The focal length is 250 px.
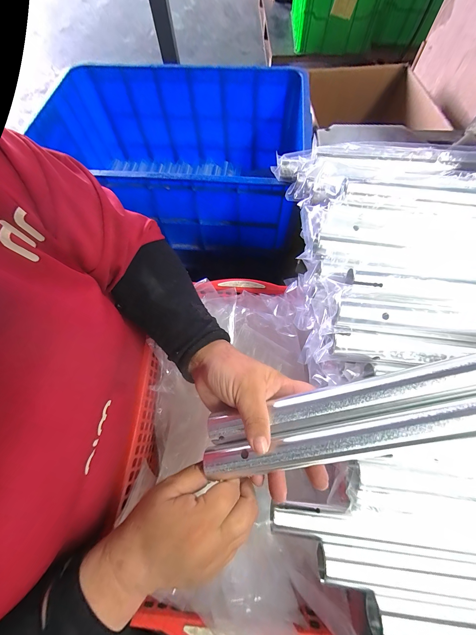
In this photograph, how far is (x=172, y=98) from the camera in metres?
0.717

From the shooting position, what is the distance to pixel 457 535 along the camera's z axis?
218 millimetres

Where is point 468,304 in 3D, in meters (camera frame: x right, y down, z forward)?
(0.209, -0.012, 0.230)

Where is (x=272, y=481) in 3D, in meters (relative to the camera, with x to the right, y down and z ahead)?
(0.030, 0.141, 0.219)

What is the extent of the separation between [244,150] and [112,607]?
1001mm

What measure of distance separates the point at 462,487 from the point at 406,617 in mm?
112

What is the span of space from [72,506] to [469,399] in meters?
0.322

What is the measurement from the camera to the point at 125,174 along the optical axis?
47.2 centimetres

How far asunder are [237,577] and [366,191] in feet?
1.465

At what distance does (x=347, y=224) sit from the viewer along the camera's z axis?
305mm

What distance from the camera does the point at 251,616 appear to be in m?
0.233

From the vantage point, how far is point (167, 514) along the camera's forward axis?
8.02 inches

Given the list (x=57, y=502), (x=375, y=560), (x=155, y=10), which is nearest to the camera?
(x=57, y=502)

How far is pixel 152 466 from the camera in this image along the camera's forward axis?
349 millimetres

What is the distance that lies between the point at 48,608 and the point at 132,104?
0.988m

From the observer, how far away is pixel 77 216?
0.230 m

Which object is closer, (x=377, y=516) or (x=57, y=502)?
(x=57, y=502)

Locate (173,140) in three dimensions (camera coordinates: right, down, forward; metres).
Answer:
(-0.203, -0.559, 0.802)

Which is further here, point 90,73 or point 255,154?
point 255,154

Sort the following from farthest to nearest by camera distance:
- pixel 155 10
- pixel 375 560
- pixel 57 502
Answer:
pixel 155 10
pixel 375 560
pixel 57 502

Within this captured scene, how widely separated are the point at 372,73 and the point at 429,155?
0.669 meters

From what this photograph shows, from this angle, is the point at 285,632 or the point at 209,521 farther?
the point at 285,632

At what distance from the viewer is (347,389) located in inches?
8.54
